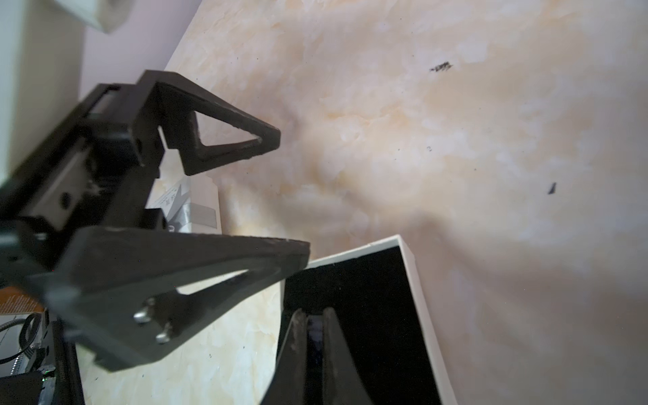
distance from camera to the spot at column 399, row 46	18 cm
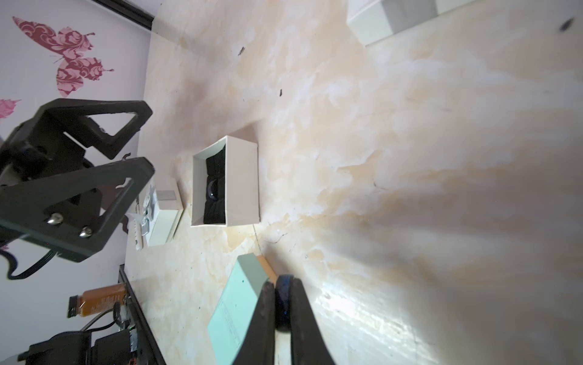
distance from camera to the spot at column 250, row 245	20 cm
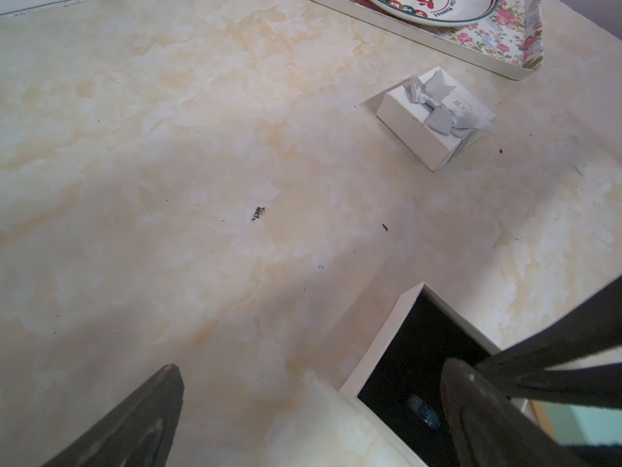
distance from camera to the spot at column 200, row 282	18 cm
